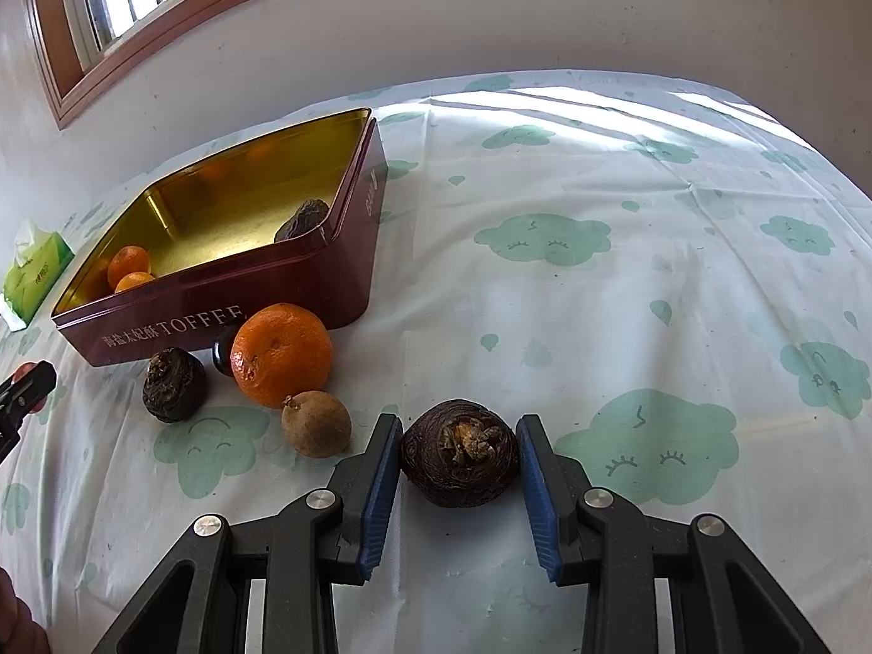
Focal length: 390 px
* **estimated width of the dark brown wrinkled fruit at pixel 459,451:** 3.3cm.
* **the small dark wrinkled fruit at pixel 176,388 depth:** 14.0cm.
